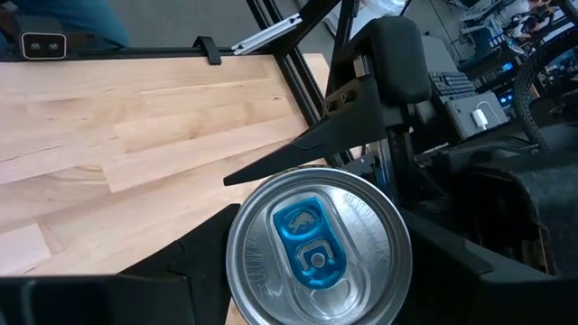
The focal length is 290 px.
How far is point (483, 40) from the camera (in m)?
3.239
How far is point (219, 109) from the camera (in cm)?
52.6
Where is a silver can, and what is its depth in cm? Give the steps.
Location: (320, 246)
Edges: (228, 246), (410, 246)
Apparent size = 410 - 228 = 182 px
True size ≈ 5.0 cm
Distance = focal length × true size / apparent size = 290 × 5.0 / 182 = 8.0 cm
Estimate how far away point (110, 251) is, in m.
0.351
